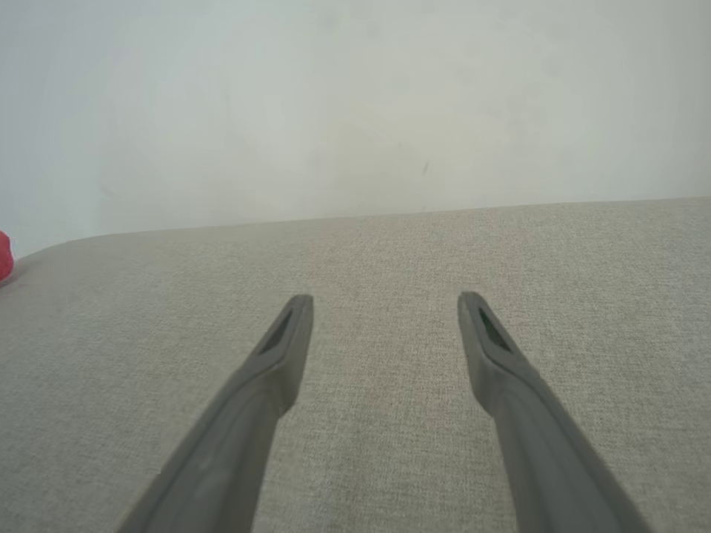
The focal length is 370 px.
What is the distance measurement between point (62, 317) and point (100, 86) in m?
0.472

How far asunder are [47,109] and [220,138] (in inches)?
12.88

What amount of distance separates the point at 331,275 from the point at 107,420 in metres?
0.154

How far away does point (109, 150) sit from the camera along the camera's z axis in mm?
665

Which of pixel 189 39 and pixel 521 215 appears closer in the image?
pixel 521 215

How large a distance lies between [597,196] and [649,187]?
0.062 meters

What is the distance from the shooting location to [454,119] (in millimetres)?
471

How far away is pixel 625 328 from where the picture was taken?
0.164 m

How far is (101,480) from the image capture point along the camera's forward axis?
165mm

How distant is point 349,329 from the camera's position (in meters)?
0.212

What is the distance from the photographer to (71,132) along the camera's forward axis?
0.671 m

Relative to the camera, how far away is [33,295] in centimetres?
36.0

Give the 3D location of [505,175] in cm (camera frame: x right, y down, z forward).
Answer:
(20.5, -12.4, 48.0)

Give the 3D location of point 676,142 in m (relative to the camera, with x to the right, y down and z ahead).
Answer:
(0.388, -0.153, 0.396)

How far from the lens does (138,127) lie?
62.5cm

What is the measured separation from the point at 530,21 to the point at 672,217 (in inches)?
10.97

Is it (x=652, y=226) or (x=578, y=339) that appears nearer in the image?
(x=578, y=339)

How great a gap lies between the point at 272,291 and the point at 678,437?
241mm

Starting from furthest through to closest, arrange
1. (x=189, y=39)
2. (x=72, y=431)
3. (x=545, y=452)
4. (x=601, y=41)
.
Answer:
1. (x=189, y=39)
2. (x=601, y=41)
3. (x=72, y=431)
4. (x=545, y=452)

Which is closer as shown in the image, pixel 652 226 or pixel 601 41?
pixel 652 226

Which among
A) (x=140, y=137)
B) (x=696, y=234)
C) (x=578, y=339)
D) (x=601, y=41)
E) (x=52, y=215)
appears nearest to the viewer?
(x=578, y=339)

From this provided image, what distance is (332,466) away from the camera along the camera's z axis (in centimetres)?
14.3

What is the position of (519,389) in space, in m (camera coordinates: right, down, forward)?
(0.035, 0.026, 0.072)
